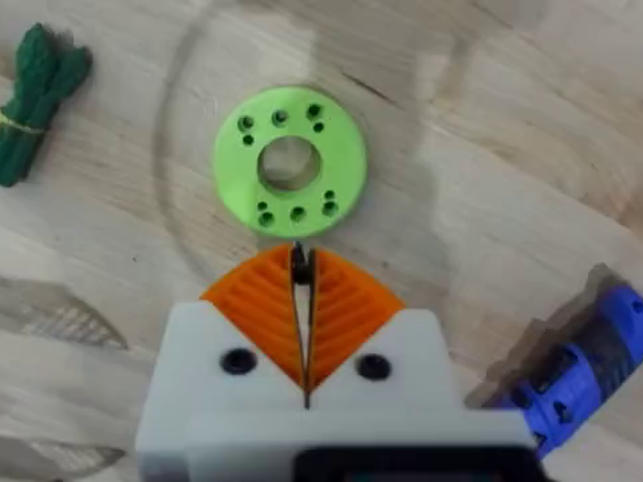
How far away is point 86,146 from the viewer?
286 millimetres

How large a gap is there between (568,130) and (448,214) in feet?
0.277

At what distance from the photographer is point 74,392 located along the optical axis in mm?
353

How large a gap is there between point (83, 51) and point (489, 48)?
0.225 meters

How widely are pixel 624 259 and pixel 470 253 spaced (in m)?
0.102

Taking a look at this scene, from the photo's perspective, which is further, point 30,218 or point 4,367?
point 4,367

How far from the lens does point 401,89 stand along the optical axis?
284 mm

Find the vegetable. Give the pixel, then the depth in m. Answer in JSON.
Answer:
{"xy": [23, 103], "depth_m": 0.254}

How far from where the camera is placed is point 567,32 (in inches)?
10.94

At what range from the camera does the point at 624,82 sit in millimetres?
290

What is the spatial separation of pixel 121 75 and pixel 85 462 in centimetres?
29.8

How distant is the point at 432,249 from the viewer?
1.062 feet

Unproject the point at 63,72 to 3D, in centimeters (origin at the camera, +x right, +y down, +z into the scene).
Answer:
(-13.9, -9.1, 25.5)

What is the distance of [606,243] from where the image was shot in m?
0.329

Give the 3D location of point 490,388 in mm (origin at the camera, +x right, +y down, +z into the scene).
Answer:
(124, 109, 369)

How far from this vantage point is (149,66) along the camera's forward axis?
271 millimetres

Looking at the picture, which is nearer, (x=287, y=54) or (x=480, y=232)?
(x=287, y=54)

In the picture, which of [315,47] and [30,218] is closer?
[315,47]
